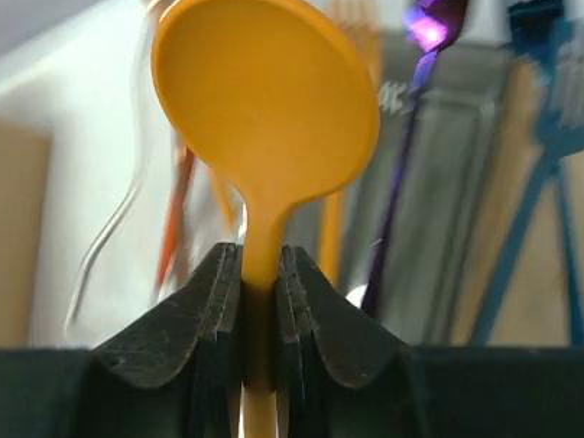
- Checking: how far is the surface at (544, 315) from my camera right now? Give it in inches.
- Roughly 10.3 inches.
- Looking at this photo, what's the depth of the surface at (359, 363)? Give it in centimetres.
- About 7.4 centimetres.
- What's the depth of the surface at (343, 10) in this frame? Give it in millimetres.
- 220 millimetres from the camera.
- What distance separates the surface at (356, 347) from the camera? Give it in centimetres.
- 8.0 centimetres.
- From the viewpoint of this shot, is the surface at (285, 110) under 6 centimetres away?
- No.
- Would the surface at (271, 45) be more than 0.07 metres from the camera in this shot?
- Yes.
